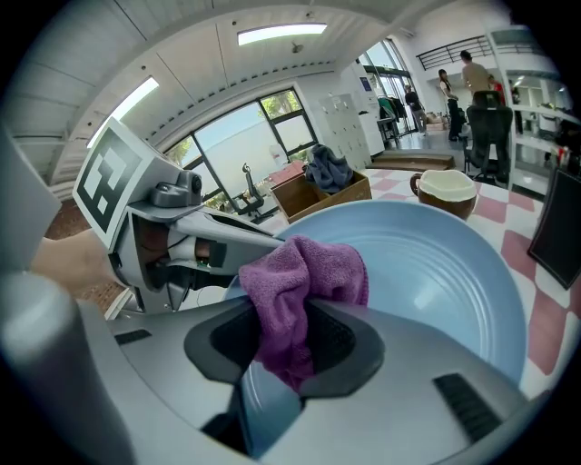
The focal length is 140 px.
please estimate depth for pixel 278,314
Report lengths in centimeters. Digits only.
8.7
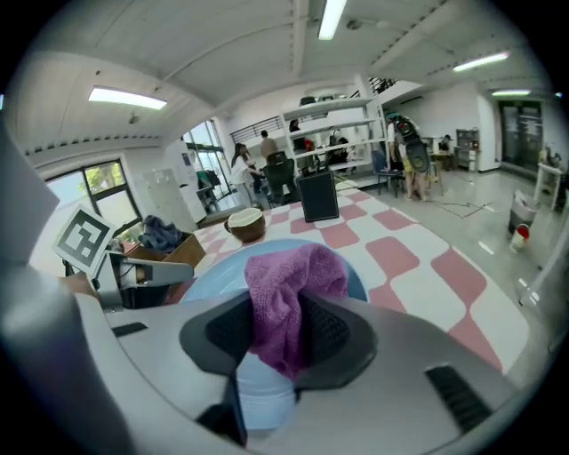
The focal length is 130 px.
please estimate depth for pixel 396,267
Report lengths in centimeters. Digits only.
15.0
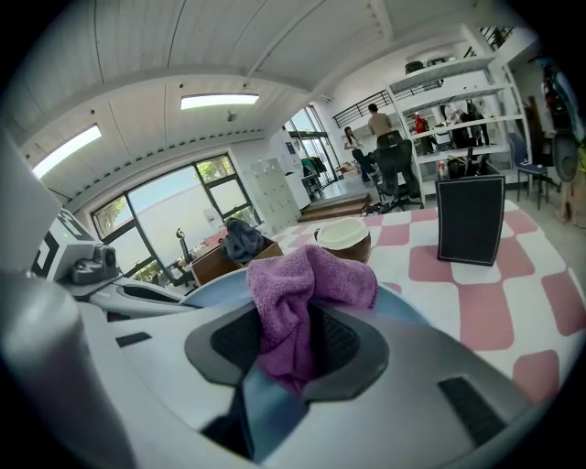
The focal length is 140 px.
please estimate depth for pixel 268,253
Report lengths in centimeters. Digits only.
31.3
